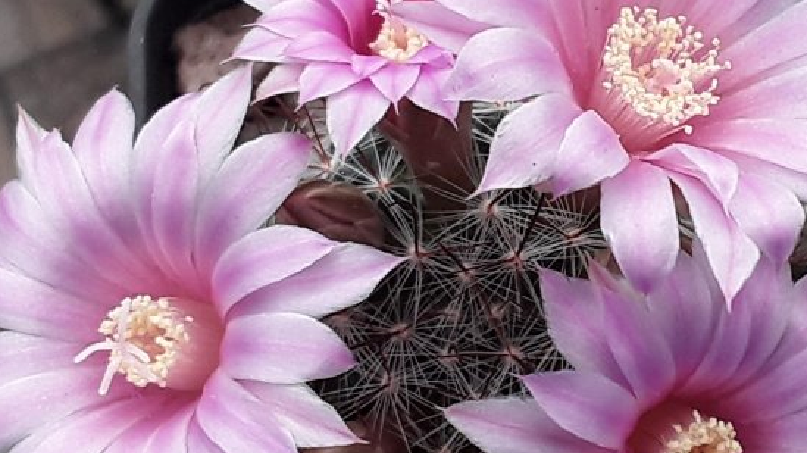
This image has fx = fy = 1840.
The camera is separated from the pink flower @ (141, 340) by 16.0 cm.
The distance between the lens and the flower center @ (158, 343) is 16.0 cm.
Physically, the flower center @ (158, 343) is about 1.3 cm in length.
